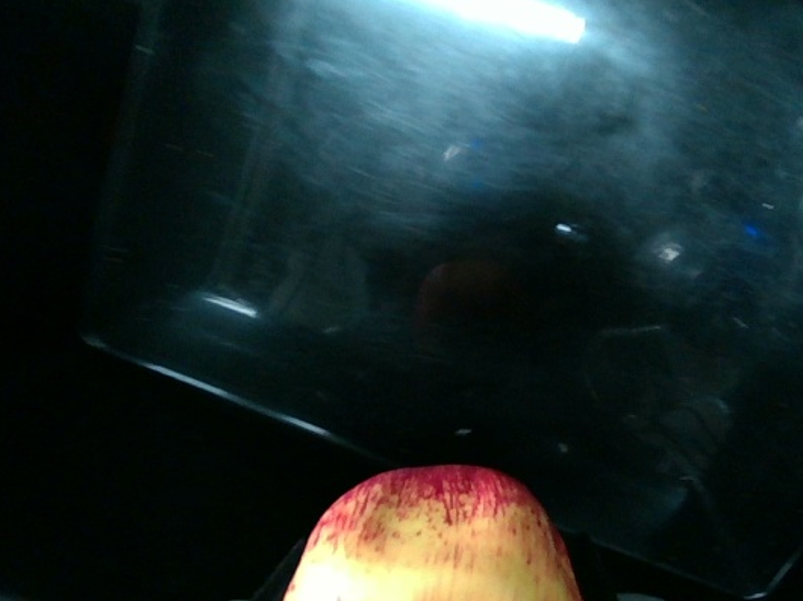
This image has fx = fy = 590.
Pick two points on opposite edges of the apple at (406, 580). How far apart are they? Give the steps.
Real size ≈ 5.7 cm
Edge pixels: (293, 580), (574, 580)
Size in the image = 574 − 293 = 281 px
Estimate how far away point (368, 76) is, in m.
0.18
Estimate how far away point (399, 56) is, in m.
0.18
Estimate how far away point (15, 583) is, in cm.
14.7
